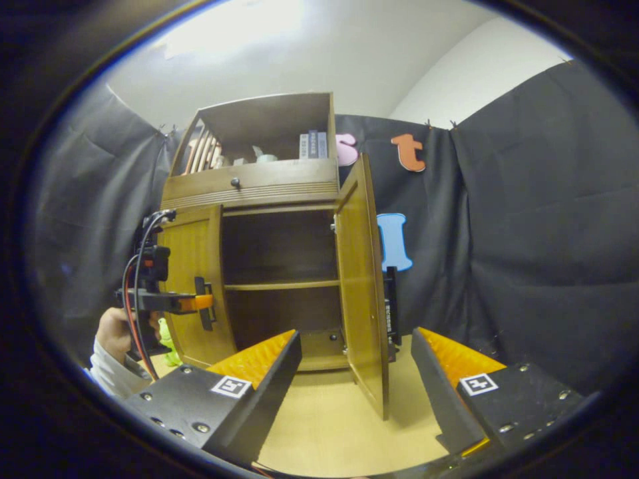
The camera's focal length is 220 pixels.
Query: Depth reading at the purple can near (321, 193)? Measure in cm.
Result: Not in frame
Query: Point to the wooden shoe cabinet, then give the depth in cm.
Result: (248, 189), 54.0 centimeters
